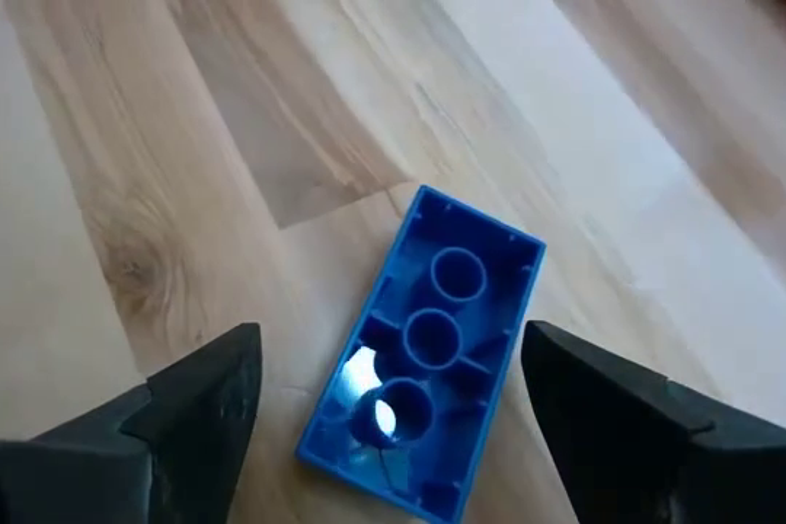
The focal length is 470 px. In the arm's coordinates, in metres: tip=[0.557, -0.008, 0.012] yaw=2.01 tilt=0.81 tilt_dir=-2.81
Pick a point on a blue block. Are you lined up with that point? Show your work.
Blue block: at (425, 350)
Spot straight below the gripper: (391, 343)
Error right in the image ~ 0.009 m
Error up in the image ~ -0.001 m
Image right, in the arm's axes = (cos(yaw), sin(yaw)) = (cos(2.01), sin(2.01)) = (-0.425, 0.905)
Image up, in the arm's axes = (-sin(yaw), cos(yaw)) = (-0.905, -0.425)
Move = error right * image right + error up * image up = 0.009 * (-0.425, 0.905) + (-0.001) * (-0.905, -0.425) = (-0.003, 0.009) m
Target = tip + move = (0.557, -0.008) + (-0.003, 0.009) = (0.554, 0.001) m
Distance to move = sqrt((-0.003)**2 + 0.009**2) = 0.009 m
Lined up (within 0.02 m)? 0.009 < 0.02, so yes
